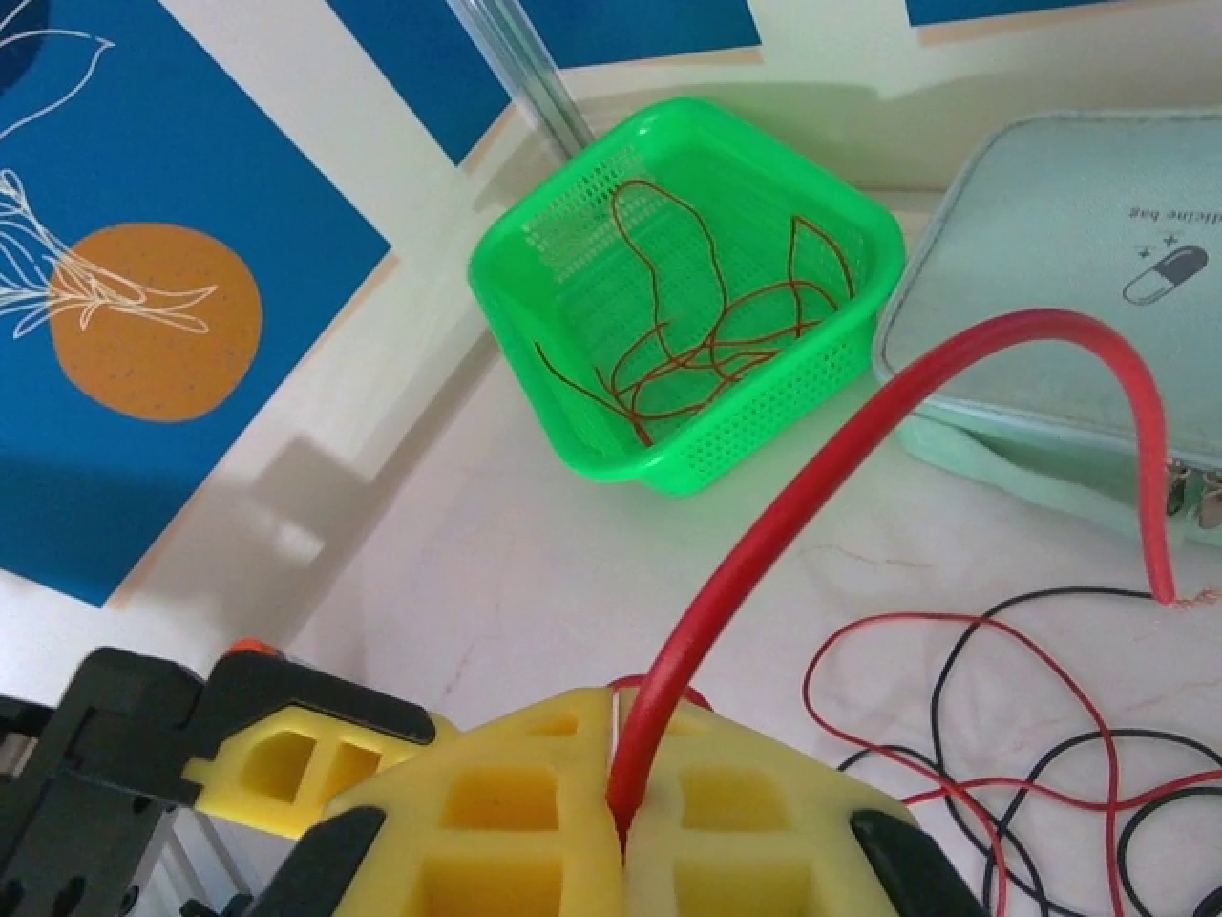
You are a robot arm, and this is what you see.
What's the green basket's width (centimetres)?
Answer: 26.5 cm.
